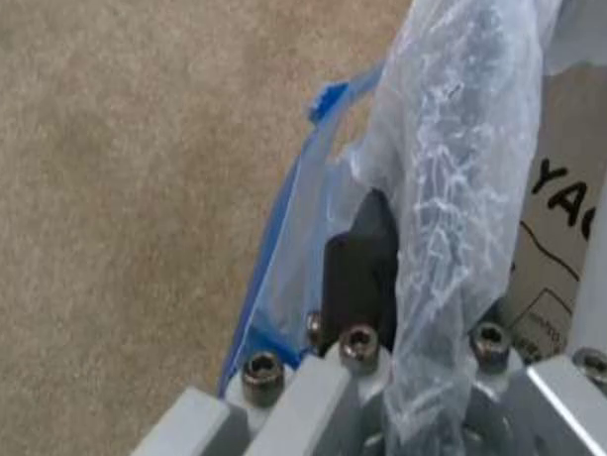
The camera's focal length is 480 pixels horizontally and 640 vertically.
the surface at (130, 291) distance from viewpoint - 38.1 cm.
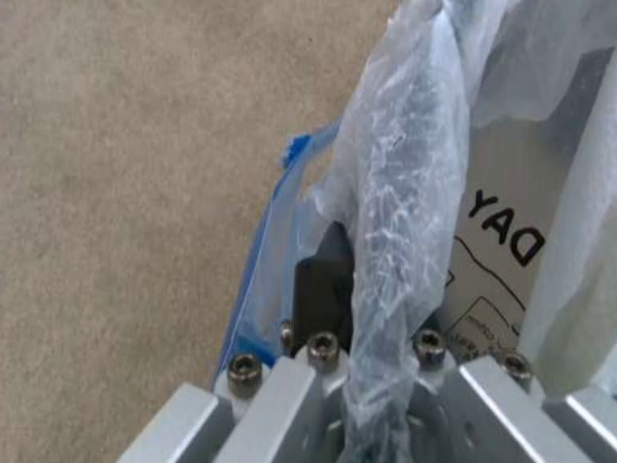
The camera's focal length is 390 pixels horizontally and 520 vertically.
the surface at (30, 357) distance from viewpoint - 33.9 cm.
